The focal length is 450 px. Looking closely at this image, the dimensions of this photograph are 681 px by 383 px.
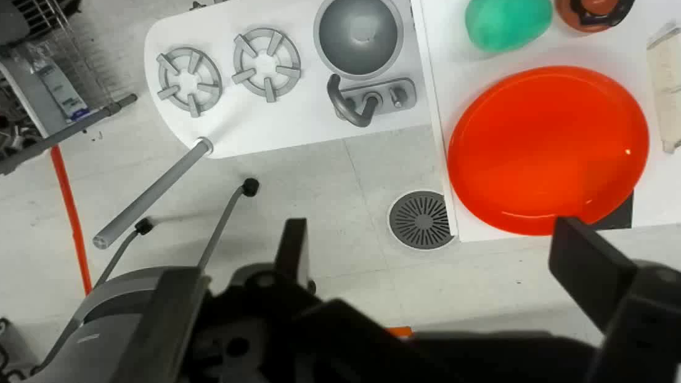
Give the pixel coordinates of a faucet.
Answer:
(363, 102)

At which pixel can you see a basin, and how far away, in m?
[360,32], 0.836 m

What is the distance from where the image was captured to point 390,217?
1.526m

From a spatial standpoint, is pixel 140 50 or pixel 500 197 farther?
pixel 140 50

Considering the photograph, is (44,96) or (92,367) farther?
(44,96)

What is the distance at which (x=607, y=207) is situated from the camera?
44.6 centimetres

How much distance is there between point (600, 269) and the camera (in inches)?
5.15

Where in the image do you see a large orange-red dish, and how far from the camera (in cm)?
[548,149], 45.0 cm

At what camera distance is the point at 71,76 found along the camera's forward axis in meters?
1.368

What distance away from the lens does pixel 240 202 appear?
162.8cm

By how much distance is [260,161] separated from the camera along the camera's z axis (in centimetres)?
153.2

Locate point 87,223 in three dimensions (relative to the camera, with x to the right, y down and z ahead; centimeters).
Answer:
(-98.8, 12.6, 179.4)

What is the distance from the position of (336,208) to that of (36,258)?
1.352 meters

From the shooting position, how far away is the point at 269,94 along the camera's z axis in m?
0.885

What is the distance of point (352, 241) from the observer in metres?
1.626

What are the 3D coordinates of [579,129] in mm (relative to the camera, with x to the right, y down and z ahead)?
(232, -61, 435)

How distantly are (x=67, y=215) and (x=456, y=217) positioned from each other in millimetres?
1755

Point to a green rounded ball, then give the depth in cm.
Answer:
(508,13), 35.4 cm

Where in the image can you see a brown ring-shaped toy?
[597,0]

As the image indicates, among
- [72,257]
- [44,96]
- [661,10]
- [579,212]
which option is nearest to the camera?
[661,10]

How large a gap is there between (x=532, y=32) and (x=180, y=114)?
77.9 centimetres

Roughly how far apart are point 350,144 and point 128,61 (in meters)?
0.751
